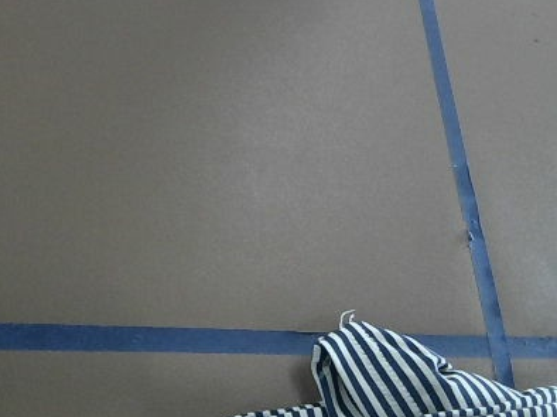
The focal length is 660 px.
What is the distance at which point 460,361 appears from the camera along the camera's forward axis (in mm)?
299

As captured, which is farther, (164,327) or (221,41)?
(221,41)

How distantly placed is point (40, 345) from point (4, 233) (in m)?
0.047

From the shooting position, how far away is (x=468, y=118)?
36.0 centimetres

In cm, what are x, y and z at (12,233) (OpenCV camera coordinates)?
(-10.5, 1.0, 25.4)

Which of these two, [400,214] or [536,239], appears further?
[536,239]

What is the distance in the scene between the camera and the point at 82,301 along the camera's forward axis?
25.3 cm

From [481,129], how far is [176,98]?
0.166 metres

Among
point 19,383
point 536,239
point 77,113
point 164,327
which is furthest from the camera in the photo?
point 536,239

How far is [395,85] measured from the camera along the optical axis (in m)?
0.351

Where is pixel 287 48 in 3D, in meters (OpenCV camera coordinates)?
(0.005, -0.082, 0.338)

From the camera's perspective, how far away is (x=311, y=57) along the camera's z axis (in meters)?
0.340

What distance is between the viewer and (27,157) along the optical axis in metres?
0.269

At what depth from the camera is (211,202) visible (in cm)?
28.9

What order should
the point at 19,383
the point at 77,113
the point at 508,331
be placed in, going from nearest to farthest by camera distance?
the point at 19,383, the point at 77,113, the point at 508,331

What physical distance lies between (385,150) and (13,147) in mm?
175

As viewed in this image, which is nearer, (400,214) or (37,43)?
(37,43)

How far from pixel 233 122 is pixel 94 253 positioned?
9.2 centimetres

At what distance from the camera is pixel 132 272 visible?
0.868 ft

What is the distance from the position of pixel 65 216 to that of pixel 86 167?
0.080 feet

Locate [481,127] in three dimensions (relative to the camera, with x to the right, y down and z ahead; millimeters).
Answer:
(109, -43, 360)

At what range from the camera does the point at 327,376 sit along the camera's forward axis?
266mm

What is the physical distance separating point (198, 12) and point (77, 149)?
0.101 metres
